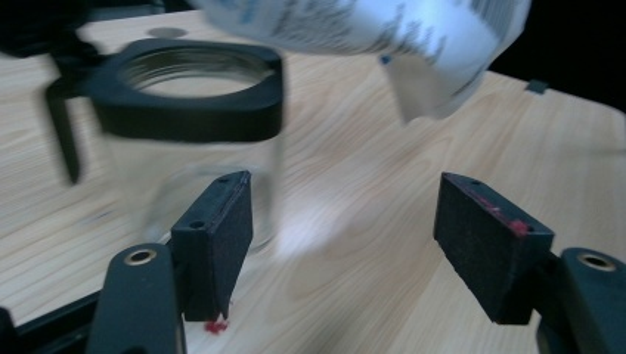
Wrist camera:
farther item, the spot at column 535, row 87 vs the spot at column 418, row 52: The spot at column 535, row 87
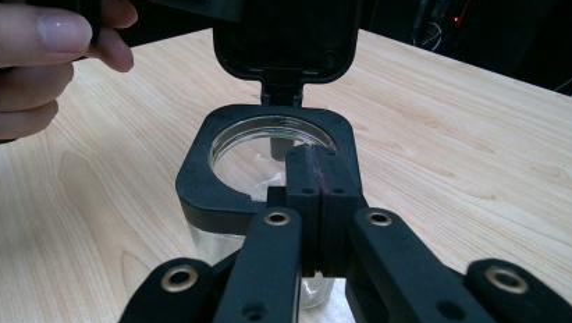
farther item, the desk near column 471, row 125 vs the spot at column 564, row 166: The desk near column 471, row 125
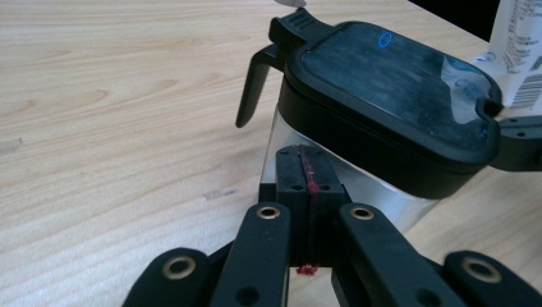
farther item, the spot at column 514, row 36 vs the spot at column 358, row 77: The spot at column 514, row 36
